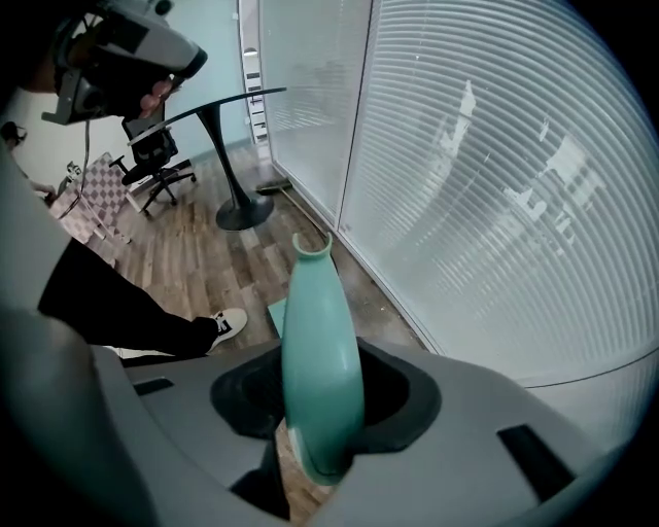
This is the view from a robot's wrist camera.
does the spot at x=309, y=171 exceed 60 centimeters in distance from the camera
yes

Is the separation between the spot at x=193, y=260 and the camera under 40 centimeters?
no

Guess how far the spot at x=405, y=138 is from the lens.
The range from the camera to the spot at x=405, y=138 is 34.8 centimeters.

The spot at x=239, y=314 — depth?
The spot at x=239, y=314 is at a depth of 62.9 centimeters.

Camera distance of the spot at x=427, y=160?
Along the camera's viewing axis, the spot at x=427, y=160 is 33.1 centimeters out.

